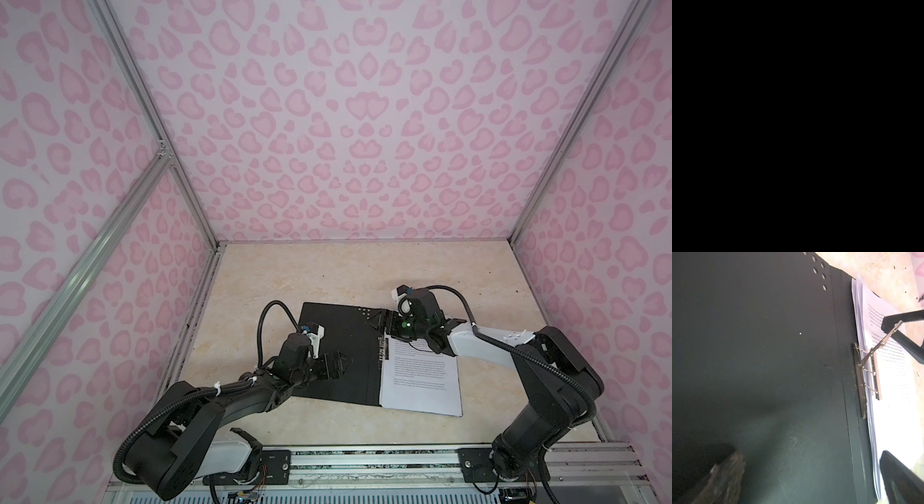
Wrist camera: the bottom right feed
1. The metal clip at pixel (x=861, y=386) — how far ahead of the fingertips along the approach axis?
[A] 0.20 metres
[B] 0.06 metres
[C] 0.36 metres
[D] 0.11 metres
D
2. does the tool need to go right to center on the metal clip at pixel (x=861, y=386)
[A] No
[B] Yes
B
